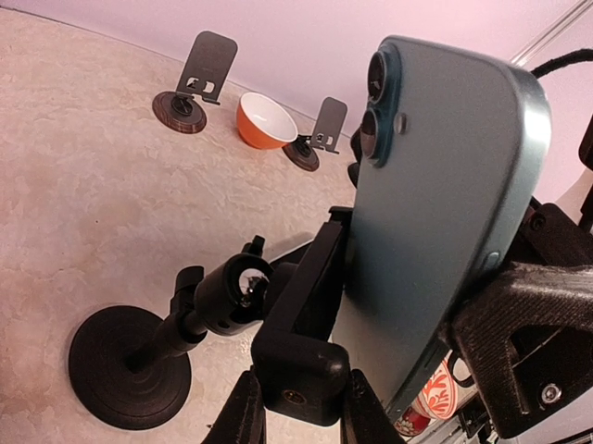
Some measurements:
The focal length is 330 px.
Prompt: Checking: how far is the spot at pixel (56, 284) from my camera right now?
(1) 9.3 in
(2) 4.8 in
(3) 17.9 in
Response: 1

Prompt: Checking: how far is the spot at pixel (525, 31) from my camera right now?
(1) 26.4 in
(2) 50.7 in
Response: 1

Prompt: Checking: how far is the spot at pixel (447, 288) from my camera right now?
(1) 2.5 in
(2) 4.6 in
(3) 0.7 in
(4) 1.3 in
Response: 1

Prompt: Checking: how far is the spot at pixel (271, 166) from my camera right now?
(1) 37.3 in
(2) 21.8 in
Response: 2

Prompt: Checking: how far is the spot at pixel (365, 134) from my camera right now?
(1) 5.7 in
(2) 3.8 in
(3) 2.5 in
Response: 2

